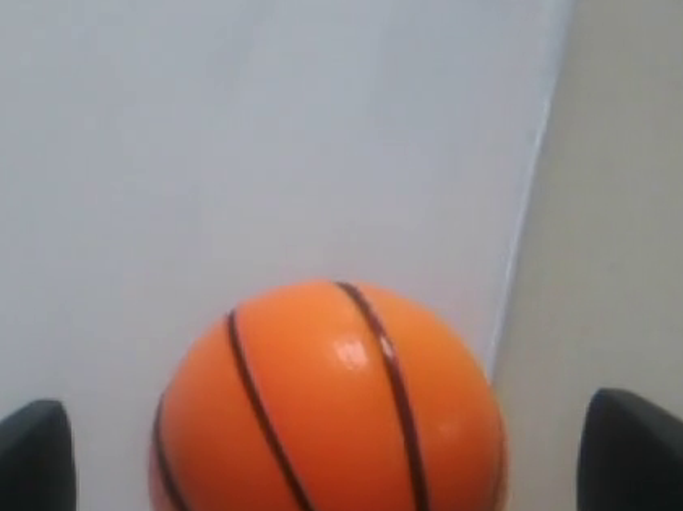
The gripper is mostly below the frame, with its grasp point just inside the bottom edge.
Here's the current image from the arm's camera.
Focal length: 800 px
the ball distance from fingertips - 0.6 inches
